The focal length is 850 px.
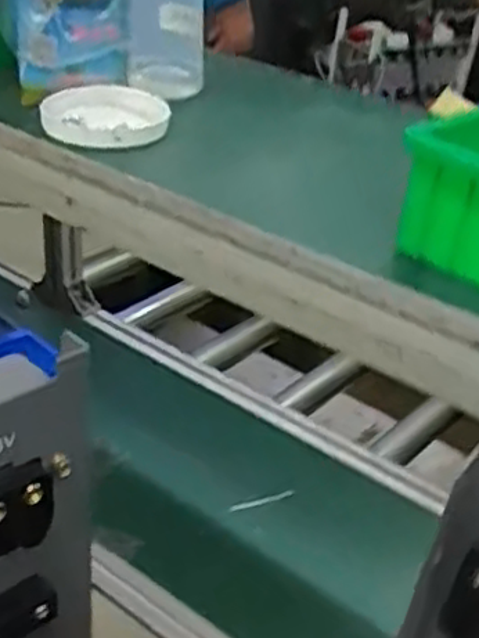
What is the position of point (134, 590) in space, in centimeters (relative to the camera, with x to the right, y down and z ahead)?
(-10.2, 26.6, 79.8)

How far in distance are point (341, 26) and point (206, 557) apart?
140.4 cm

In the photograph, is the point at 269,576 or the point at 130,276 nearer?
the point at 269,576

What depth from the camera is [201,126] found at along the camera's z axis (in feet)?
2.423

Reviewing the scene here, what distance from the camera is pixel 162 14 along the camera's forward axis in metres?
0.736

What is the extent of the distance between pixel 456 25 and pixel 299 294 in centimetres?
154.8

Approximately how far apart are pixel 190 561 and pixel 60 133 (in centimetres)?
41.3

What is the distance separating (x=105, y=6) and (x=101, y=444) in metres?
0.475

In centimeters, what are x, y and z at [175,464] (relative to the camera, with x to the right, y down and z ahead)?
(-8.0, 18.1, 104.4)

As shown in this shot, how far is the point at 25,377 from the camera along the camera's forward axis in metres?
0.342

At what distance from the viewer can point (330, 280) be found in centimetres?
54.6

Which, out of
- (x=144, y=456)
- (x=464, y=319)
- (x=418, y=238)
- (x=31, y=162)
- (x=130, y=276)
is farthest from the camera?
(x=130, y=276)

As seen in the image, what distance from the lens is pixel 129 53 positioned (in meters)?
0.746

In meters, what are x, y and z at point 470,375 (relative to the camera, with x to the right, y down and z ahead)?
(0.130, 0.035, 0.501)

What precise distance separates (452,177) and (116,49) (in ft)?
1.114

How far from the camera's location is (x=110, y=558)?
2.668ft

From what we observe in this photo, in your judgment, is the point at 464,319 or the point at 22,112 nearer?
the point at 464,319

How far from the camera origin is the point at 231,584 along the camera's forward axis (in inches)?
31.30

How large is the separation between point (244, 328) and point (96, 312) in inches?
8.74

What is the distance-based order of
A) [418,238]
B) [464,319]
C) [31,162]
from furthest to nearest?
[31,162], [418,238], [464,319]

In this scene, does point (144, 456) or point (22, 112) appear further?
point (144, 456)

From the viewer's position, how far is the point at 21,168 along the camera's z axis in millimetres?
732

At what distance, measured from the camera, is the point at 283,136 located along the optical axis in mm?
771
